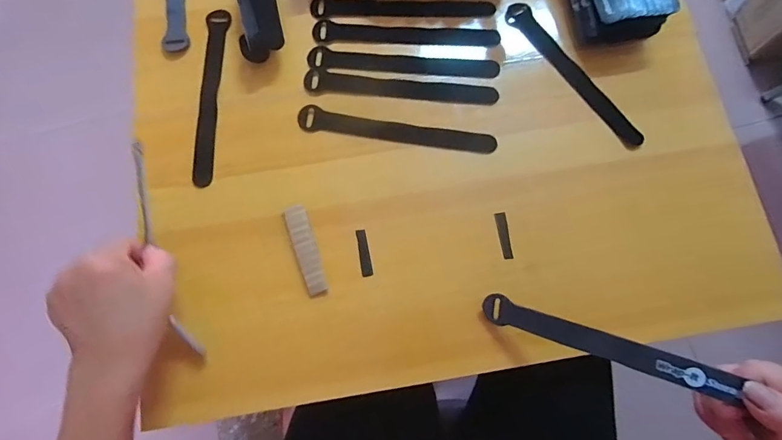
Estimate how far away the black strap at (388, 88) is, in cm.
44.6
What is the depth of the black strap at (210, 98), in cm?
43.9
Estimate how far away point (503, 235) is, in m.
0.405
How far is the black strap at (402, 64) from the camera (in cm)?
45.1
